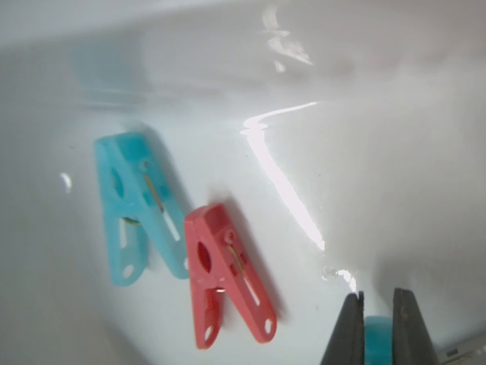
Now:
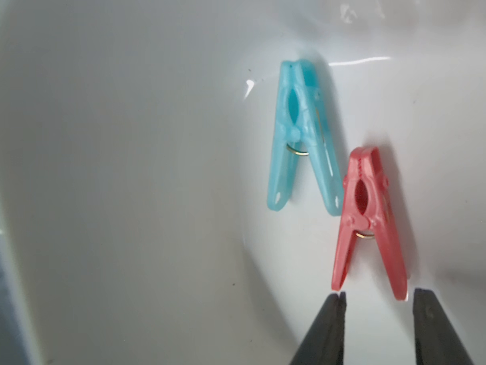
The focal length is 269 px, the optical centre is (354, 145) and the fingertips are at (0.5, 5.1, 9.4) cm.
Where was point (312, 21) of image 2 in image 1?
[128, 99]
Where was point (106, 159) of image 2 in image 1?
out of view
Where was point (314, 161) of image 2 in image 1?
[151, 231]
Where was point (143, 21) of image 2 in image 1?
out of view
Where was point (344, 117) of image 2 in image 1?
[184, 178]
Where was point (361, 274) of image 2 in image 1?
[236, 324]
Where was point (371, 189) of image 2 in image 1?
[212, 247]
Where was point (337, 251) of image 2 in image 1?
[194, 312]
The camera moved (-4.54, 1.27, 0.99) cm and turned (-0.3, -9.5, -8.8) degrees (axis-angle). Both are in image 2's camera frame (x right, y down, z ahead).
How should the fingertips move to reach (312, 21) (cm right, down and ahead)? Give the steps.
Same point in image 1: (128, 99)
Lens distortion: small
Corrected for the turn = (128, 99) rotated by (0.3, 9.5, 8.8) degrees = (203, 75)
Parallax in x = 203 - 312 = -109 px
Pixels from centre = 203 - 354 = -151 px
Depth = (focal length · move right - pixels from centre · move ahead) / parallax = (269 · (-4.54) - (-151) · 0.99) / (-109) = (-1221.26 - (-149.49)) / (-109) = -1071.77 / (-109) = 9.8 cm
Right of the camera ≈ -1.5 cm
Down from the camera ≈ -4.2 cm
Offset = (right, down, depth) - fingertips = (-1.5, -4.2, 9.8) - (0.5, 5.1, 9.4) = (-2.0, -9.3, 0.4) cm
Between the fingers? no
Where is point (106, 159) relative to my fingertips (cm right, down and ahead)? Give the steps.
Same point in image 1: out of view, so can't triangulate
Depth by eye ≈ 8.1 cm
Right of the camera = (x - centre x) · depth / focal length = (106 - 354) · 8.1 / 269 = -7.5 cm
Down from the camera = (y - centre y) · depth / focal length = (159 - 145) · 8.1 / 269 = 0.4 cm
Offset = (right, down, depth) - fingertips = (-7.5, 0.4, 8.1) - (0.5, 5.1, 9.4) = (-8.0, -4.7, -1.3) cm
Between the fingers? no
